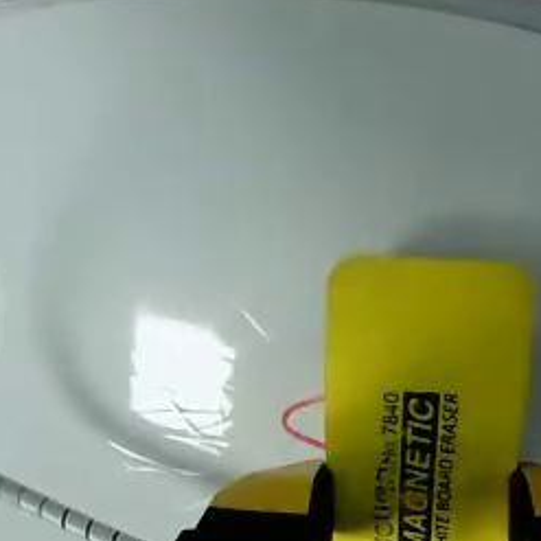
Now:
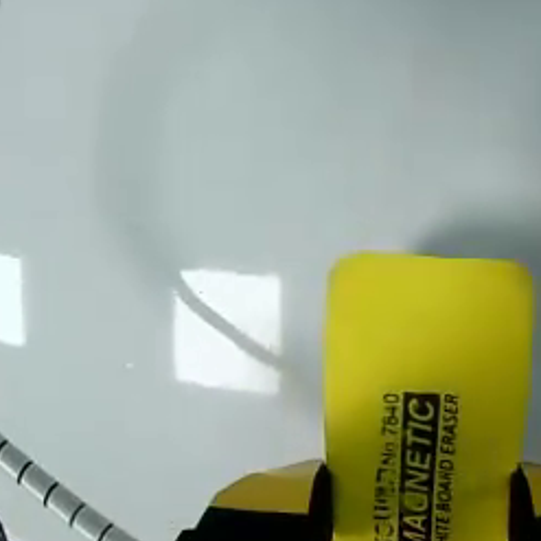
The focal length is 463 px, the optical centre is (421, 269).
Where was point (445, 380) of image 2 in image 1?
moved
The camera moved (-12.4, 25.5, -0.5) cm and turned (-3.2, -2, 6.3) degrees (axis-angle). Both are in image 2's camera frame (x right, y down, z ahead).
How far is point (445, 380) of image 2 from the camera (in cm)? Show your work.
Same point in image 1: it moved, so can't triangulate
Estimated depth ~ 9.5 cm
